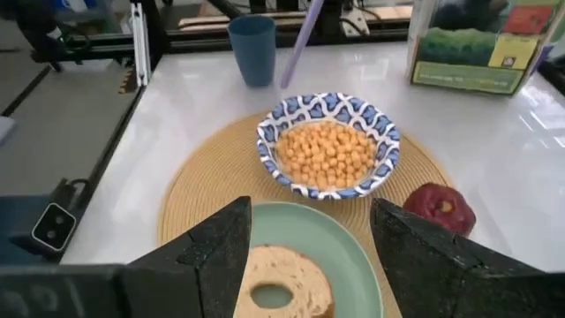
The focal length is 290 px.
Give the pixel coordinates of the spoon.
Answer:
(296, 46)

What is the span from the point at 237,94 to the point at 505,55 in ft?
1.364

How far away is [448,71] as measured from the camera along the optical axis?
0.455 m

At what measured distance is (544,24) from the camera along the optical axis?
0.377 metres

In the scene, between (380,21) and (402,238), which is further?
(380,21)

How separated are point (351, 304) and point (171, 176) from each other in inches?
10.86

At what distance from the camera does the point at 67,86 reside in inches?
76.99

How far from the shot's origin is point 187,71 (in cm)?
56.3

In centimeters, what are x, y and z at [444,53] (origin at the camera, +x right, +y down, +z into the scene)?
(24.3, -16.6, 43.9)

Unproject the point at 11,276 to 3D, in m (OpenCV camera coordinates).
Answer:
(-0.033, 0.014, 0.034)

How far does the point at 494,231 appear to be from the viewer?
314 millimetres

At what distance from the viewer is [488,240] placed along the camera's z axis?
308 millimetres

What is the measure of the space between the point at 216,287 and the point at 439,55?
493 millimetres

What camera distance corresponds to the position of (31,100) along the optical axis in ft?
6.142

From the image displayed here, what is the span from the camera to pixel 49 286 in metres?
0.034

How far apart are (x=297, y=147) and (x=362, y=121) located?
0.101m

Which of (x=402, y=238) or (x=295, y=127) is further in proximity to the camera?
(x=295, y=127)

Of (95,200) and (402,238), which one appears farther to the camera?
(95,200)
